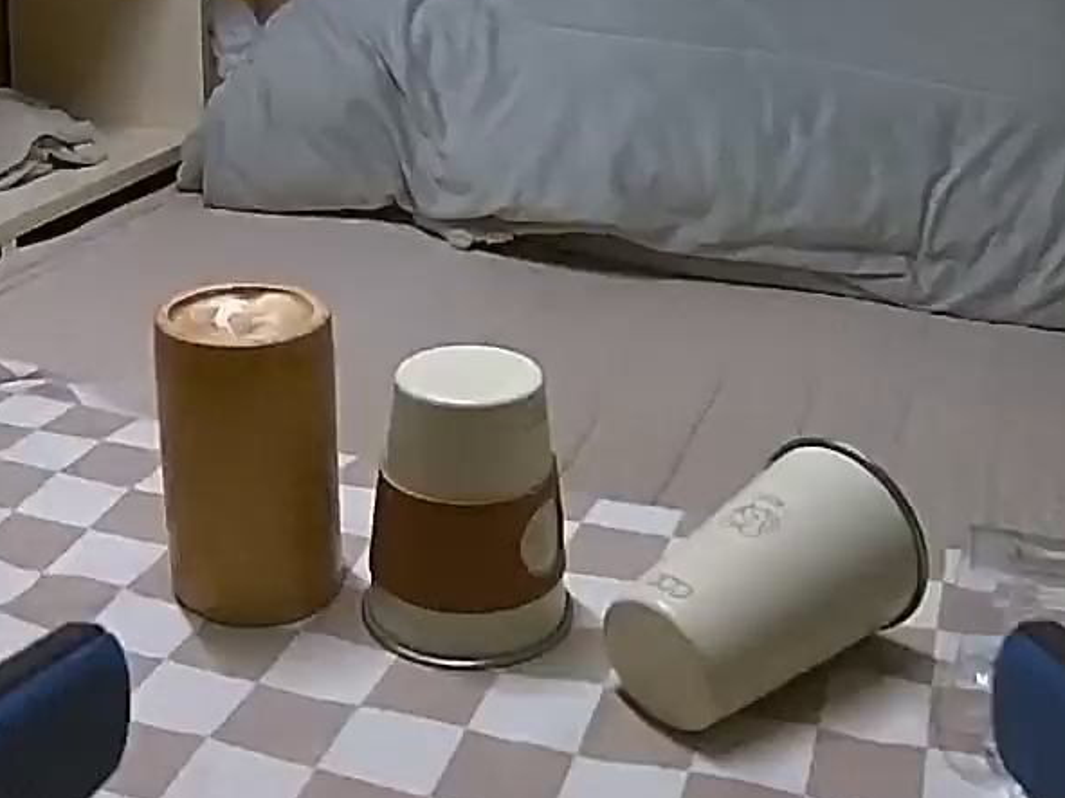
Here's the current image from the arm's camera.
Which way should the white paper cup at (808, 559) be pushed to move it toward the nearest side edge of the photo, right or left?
right
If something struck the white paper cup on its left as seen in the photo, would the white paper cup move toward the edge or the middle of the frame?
the edge
